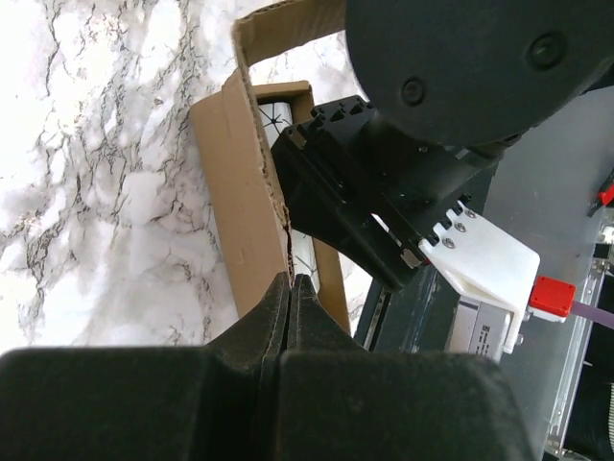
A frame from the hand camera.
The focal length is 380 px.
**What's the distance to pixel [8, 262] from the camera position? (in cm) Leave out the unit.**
25.1

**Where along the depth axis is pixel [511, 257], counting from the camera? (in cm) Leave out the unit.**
19.3

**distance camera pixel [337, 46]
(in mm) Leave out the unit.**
380

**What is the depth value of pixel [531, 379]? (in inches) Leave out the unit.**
25.7

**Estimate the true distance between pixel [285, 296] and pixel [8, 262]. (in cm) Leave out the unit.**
23.7

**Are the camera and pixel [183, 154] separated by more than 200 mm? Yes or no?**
yes

